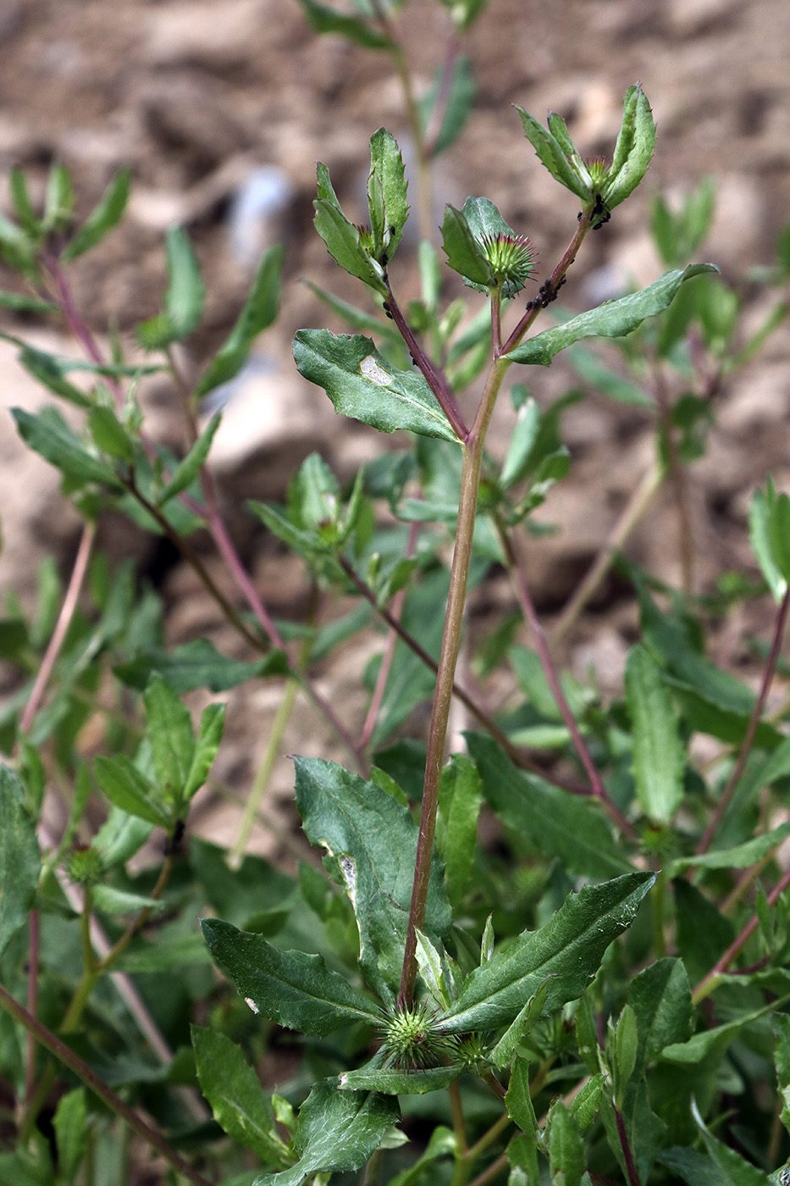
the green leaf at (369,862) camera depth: 0.32 m
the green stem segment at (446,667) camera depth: 0.29 m
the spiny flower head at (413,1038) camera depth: 0.30 m
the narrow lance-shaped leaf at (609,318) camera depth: 0.30 m
